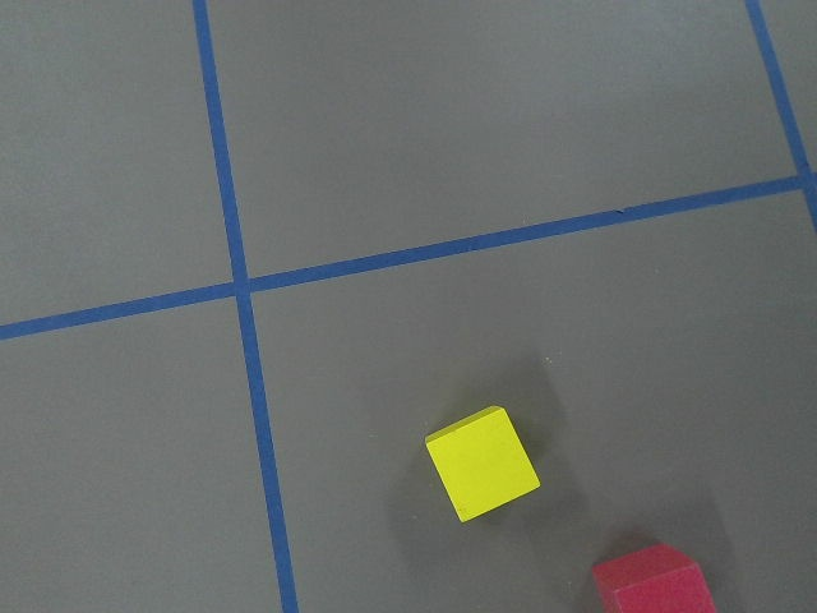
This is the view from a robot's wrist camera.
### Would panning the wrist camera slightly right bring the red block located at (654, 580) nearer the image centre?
yes

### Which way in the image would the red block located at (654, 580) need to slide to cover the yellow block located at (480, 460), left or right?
left

